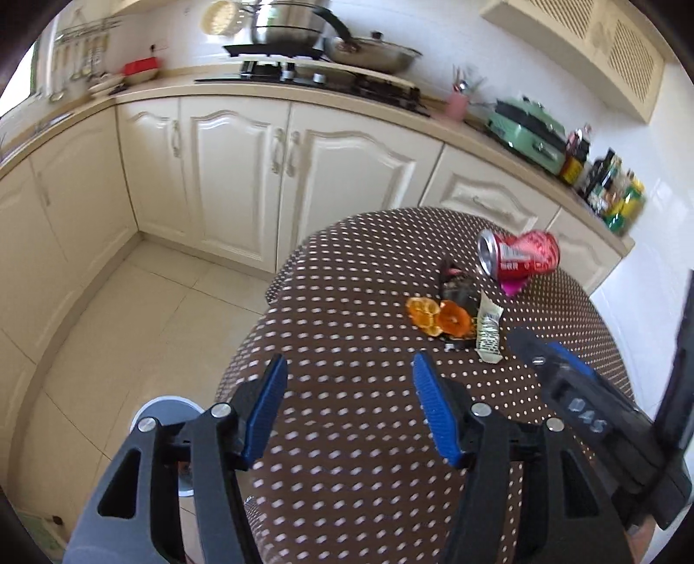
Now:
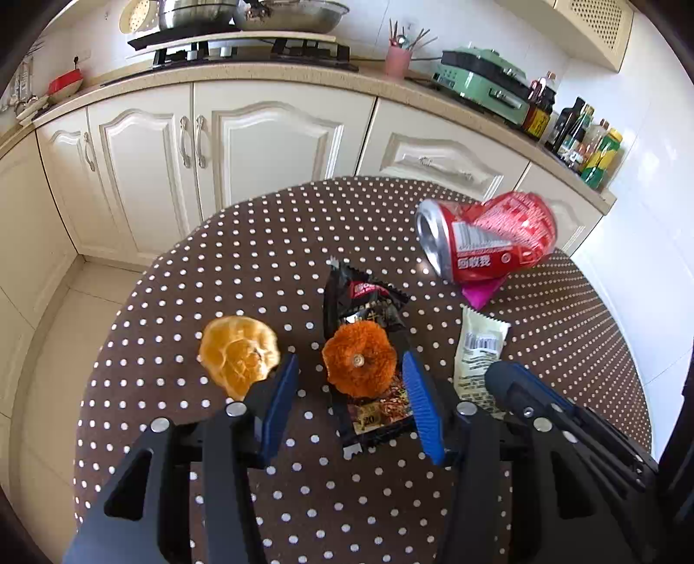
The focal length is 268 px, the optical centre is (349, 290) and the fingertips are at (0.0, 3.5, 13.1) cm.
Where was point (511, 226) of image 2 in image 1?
[532, 249]
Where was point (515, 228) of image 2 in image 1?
[534, 250]
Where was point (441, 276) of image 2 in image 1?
[490, 276]
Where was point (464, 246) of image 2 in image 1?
[505, 256]
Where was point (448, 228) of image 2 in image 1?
[497, 246]
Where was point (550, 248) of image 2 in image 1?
[554, 265]
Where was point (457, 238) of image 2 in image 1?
[501, 252]
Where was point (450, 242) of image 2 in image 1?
[498, 254]
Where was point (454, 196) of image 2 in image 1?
[498, 230]
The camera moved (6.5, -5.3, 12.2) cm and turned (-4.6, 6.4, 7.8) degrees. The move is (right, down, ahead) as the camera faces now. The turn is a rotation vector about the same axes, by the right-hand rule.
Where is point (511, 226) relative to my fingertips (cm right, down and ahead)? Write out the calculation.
In image 1: (532, 249)
Lens distortion: too large to triangulate
Estimated depth ≈ 16.0 cm
Right of the camera ≈ 11.5 cm
Down from the camera ≈ -4.5 cm
Offset = (right, down, depth) - fingertips = (11.5, -4.5, 16.0) - (0.0, 3.5, 13.1) = (11.5, -8.0, 2.9) cm
If I closed now, would that point be between the fingertips? no
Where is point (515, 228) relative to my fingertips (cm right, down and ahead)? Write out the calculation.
In image 1: (534, 250)
Lens distortion: too large to triangulate
Estimated depth ≈ 15.8 cm
Right of the camera ≈ 11.6 cm
Down from the camera ≈ -4.3 cm
Offset = (right, down, depth) - fingertips = (11.6, -4.3, 15.8) - (0.0, 3.5, 13.1) = (11.6, -7.8, 2.7) cm
If I closed now, would that point be between the fingertips? no
